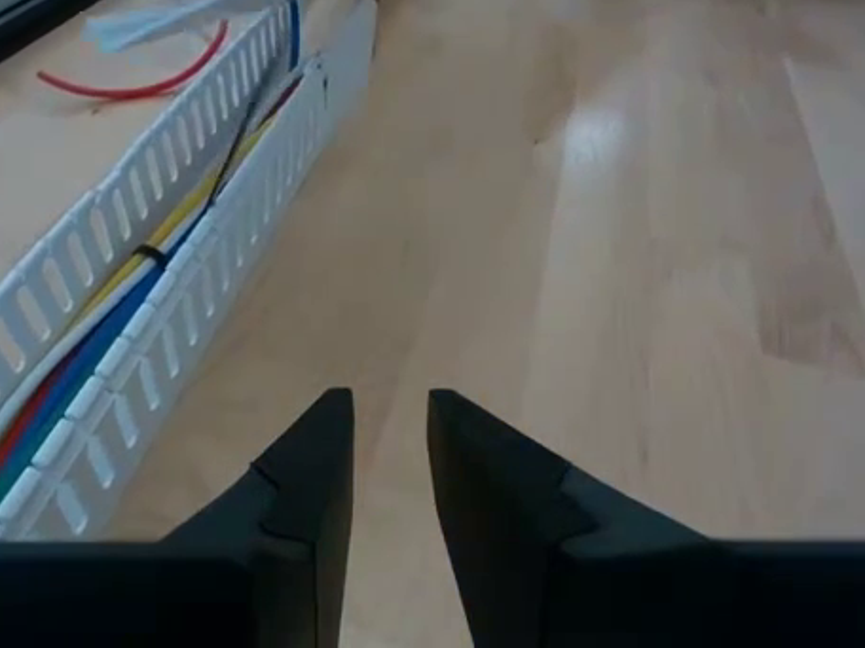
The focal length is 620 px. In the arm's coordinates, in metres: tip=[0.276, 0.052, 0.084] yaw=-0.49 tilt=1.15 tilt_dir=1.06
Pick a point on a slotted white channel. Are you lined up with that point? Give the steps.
Slotted white channel: pixel (57, 506)
Spot straight below the gripper: (362, 610)
Offset right in the image: about -0.079 m
Offset up in the image: about 0.011 m
Image right, in the arm's axes = (cos(yaw), sin(yaw)) = (cos(-0.49), sin(-0.49)) = (0.882, -0.471)
Image up, in the arm's axes = (-sin(yaw), cos(yaw)) = (0.471, 0.882)
Move = offset right * image right + offset up * image up = -0.079 * (0.882, -0.471) + 0.011 * (0.471, 0.882) = (-0.064, 0.047) m
Goal = tip + move = (0.276, 0.052) + (-0.064, 0.047) = (0.212, 0.099) m
Length of the move = sqrt((-0.064)^2 + 0.047^2) = 0.079 m
Lined up (within 0.02 m)? 0.079 >= 0.02, so no
